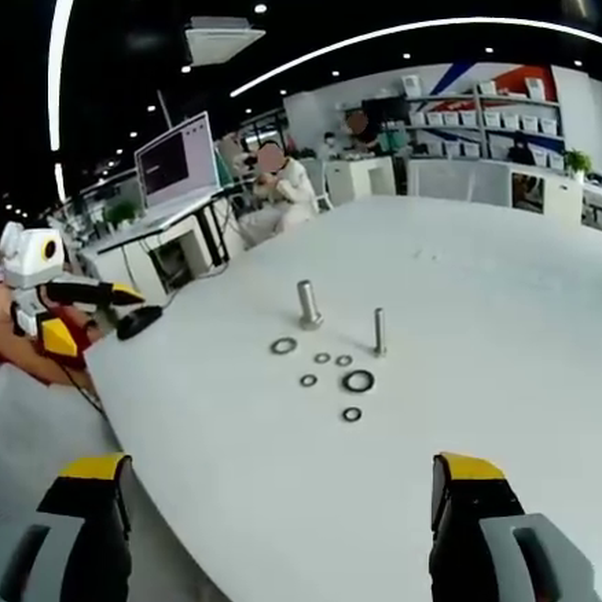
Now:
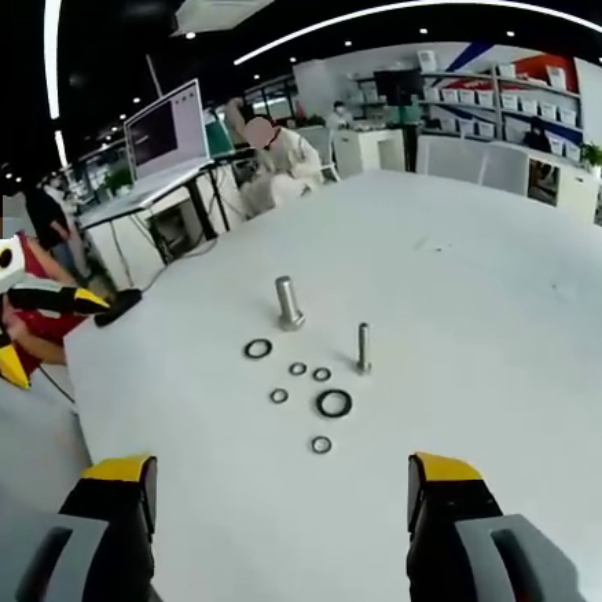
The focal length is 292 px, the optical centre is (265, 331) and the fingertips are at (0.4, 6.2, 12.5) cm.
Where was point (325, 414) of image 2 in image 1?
[352, 390]
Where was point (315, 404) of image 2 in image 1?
[341, 383]
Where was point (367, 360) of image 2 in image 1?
[383, 345]
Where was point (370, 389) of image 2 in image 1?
[389, 367]
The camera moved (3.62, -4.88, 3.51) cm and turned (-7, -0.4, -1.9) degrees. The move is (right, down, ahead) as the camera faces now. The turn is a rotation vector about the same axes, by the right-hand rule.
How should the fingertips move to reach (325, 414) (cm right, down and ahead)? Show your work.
Same point in image 1: (352, 390)
Lens distortion: small
With the camera's turn undone = (352, 390) rotated by (7, 0.4, 1.9) degrees = (351, 356)
Parallax in y = 356 - 414 = -58 px
Pixels from centre = 356 - 331 = 25 px
Depth = (focal length × move down - pixels from centre × move ahead) / parallax = (292 × (-4.88) - 25 × 3.51) / (-58) = (-1424.96 - 87.75) / (-58) = -1512.71 / (-58) = 26.1 cm
Right of the camera ≈ 5.6 cm
Down from the camera ≈ 7.7 cm
From the fingertips = (right, down, depth) - fingertips = (5.6, 7.7, 26.1) - (0.4, 6.2, 12.5) = (5.2, 1.5, 13.6) cm
Between the fingers? no
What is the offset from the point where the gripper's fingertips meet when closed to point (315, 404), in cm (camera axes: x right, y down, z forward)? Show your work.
Same point in image 1: (341, 383)
Lens distortion: small
With the camera's turn undone = (341, 383) rotated by (7, 0.4, 1.9) degrees = (341, 349)
Parallax in y = 349 - 404 = -55 px
Pixels from centre = 349 - 331 = 18 px
Depth = (focal length × move down - pixels from centre × move ahead) / parallax = (292 × (-4.88) - 18 × 3.51) / (-55) = (-1424.96 - 63.18) / (-55) = -1488.14 / (-55) = 27.1 cm
Right of the camera ≈ 4.7 cm
Down from the camera ≈ 7.0 cm
From the fingertips = (right, down, depth) - fingertips = (4.7, 7.0, 27.1) - (0.4, 6.2, 12.5) = (4.3, 0.8, 14.6) cm
Between the fingers? no
